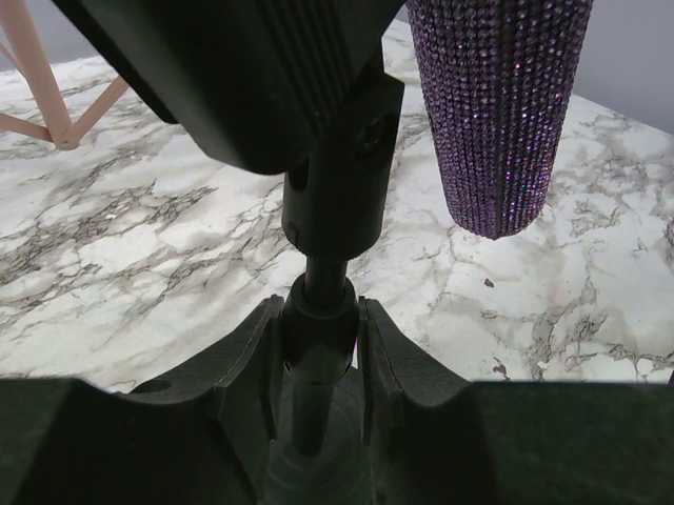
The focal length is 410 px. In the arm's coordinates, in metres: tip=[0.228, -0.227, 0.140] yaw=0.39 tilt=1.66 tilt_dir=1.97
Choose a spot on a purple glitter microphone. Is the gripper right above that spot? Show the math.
Purple glitter microphone: pixel (497, 58)
Going straight down, the gripper lands at: (305, 444)
Error right in the picture ≈ 0.031 m
Error up in the picture ≈ -0.001 m
Picture right, in the arm's axes = (cos(yaw), sin(yaw)) = (cos(0.39), sin(0.39)) = (0.925, 0.380)
Picture up, in the arm's axes = (-sin(yaw), cos(yaw)) = (-0.380, 0.925)
Move = error right × picture right + error up × picture up = 0.031 × (0.925, 0.380) + (-0.001) × (-0.380, 0.925) = (0.029, 0.011) m
New position = tip + move = (0.228, -0.227) + (0.029, 0.011) = (0.257, -0.216) m
Length of the move = √(0.029² + 0.011²) = 0.031 m
Lined up (within 0.02 m)? 0.031 ≥ 0.02, so no
